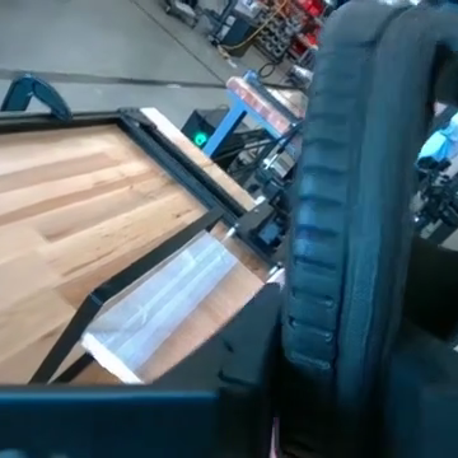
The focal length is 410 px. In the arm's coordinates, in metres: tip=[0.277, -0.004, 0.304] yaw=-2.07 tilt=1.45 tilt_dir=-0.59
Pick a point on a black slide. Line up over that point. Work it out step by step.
Black slide: at (386, 43)
Going straight down, the gripper lands at: (315, 304)
Error right in the image: about -0.033 m, ignoring height (the point only appears right of the landing spot because of the viewpoint)
Error up in the image: about -0.009 m, ignoring height (the point only appears above the landing spot because of the viewpoint)
Image right, in the arm's axes = (cos(yaw), sin(yaw)) = (cos(-2.07), sin(-2.07)) = (-0.479, -0.878)
Image up, in the arm's axes = (-sin(yaw), cos(yaw)) = (0.878, -0.479)
Move = error right * image right + error up * image up = -0.033 * (-0.479, -0.878) + (-0.009) * (0.878, -0.479) = (0.008, 0.033) m
Target = tip + move = (0.277, -0.004) + (0.008, 0.033) = (0.285, 0.029) m
Length of the move = sqrt(0.008^2 + 0.033^2) = 0.034 m
Lined up before moving (within 0.02 m)? 0.034 >= 0.02, so no
